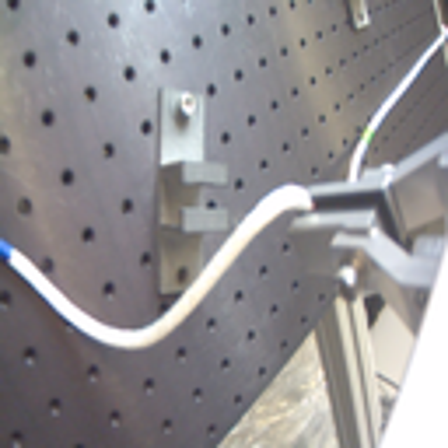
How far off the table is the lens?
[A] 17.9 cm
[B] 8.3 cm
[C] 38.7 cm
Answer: A
